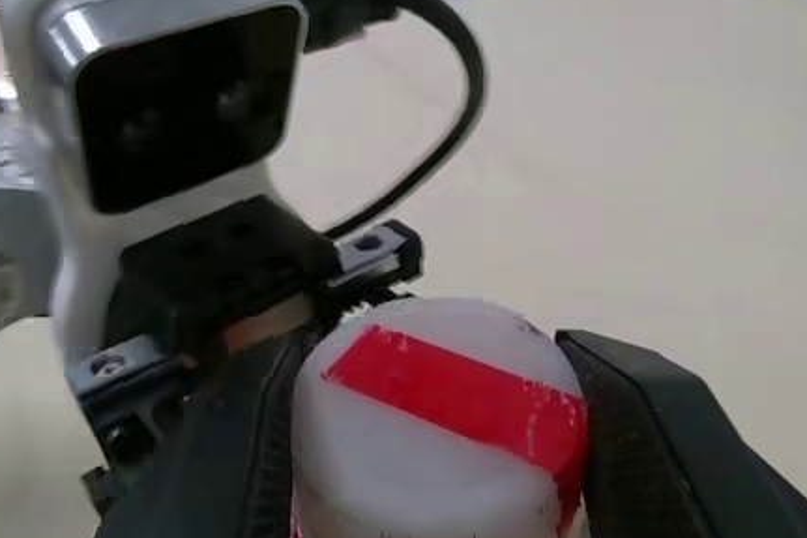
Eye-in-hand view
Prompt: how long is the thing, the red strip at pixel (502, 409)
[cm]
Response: 3 centimetres

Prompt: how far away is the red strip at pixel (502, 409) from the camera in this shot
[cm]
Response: 8 centimetres

